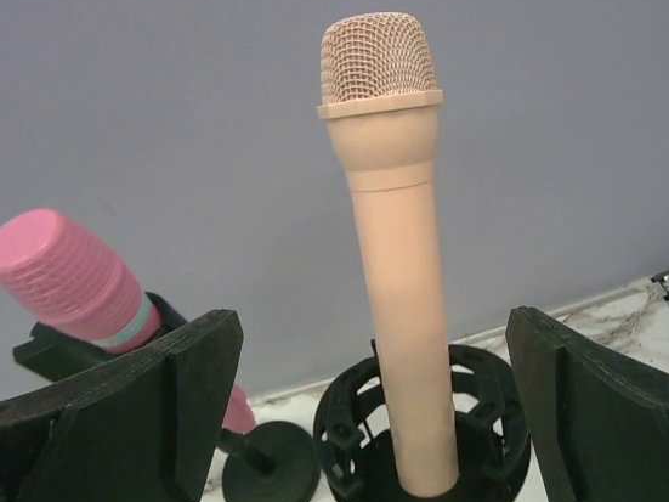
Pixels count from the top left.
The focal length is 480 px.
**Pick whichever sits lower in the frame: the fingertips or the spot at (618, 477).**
The spot at (618, 477)

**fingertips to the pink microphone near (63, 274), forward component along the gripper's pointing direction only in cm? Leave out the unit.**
4.8

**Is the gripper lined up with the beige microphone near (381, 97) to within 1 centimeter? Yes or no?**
No

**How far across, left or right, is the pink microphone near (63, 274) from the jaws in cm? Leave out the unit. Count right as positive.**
-13.7

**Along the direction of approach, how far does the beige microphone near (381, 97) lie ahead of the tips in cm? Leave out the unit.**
7.0

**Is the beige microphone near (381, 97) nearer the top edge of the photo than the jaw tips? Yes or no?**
Yes

